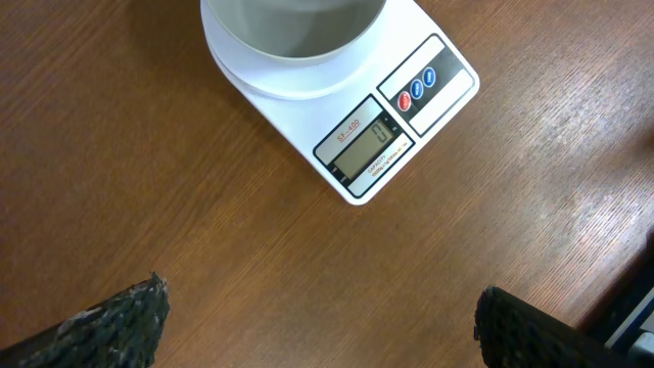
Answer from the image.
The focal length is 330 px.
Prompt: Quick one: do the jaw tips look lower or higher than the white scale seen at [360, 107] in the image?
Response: Lower.

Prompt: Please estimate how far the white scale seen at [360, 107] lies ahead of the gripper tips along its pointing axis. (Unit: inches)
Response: About 8 in.

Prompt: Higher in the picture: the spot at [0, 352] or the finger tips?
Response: The finger tips.

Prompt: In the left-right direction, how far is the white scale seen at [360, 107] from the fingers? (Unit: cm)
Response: Right 3 cm.

